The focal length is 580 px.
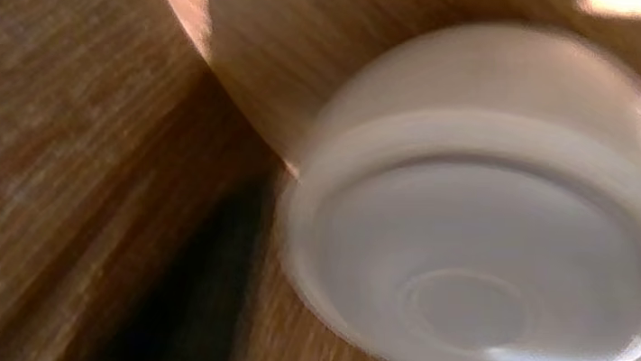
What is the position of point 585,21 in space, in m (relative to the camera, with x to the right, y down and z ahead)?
(0.060, -0.036, 0.125)

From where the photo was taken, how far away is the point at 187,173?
0.153 meters

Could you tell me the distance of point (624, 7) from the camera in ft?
0.395

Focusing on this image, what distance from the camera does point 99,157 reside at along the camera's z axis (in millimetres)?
133

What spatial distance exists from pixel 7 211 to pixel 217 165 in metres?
0.056

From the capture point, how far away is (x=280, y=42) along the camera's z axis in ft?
0.510

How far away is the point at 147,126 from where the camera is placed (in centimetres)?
14.5

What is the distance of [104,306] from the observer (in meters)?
0.126

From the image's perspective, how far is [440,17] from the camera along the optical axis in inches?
5.37

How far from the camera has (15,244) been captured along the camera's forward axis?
11.5cm

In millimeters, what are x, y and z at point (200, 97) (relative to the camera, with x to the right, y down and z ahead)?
(-31, -22, 162)

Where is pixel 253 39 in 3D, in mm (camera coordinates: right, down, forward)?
(-17, -37, 157)

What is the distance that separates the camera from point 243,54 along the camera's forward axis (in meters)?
0.161
